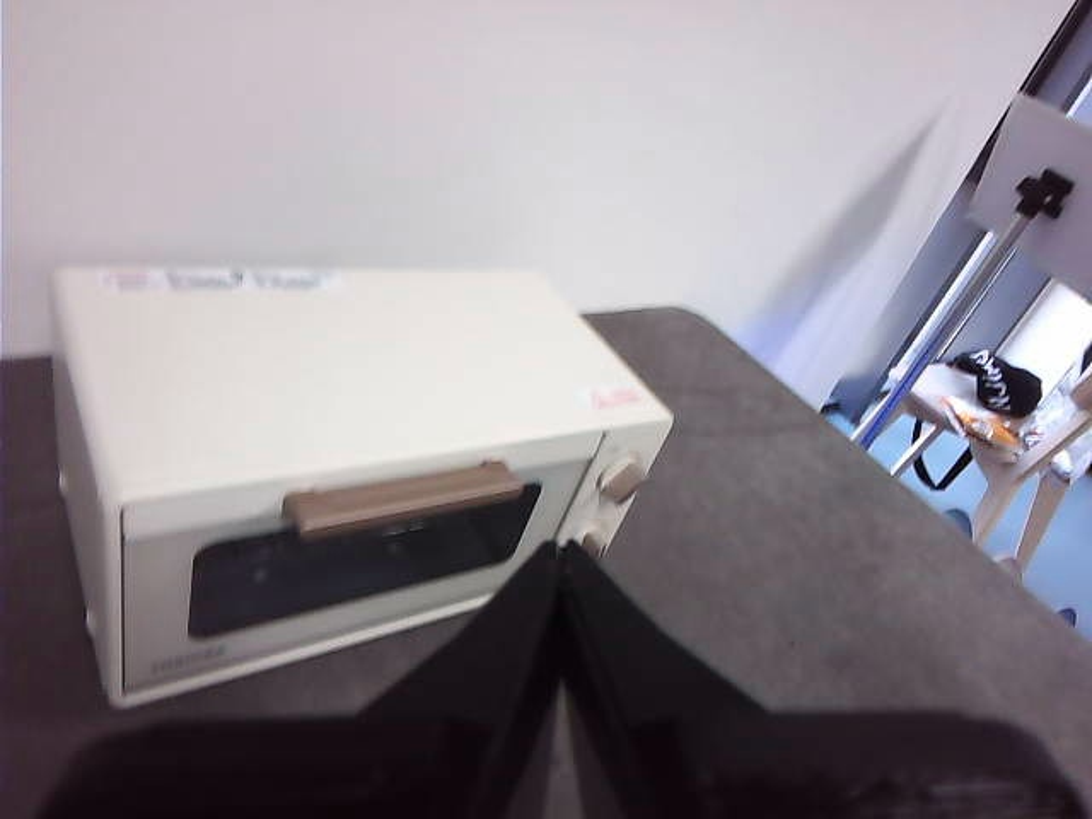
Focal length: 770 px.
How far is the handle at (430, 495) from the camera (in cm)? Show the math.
Real span ~ 13.6 cm
Edge pixels: (290, 518), (519, 481)
Apparent span = sqrt((519 - 290)**2 + (518 - 481)**2) = 232 px
Depth = focal length * real span / apparent span = 770 * 13.6 / 232 = 45.1 cm
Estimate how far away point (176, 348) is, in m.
0.454
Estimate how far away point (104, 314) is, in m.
0.457
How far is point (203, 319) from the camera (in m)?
0.483
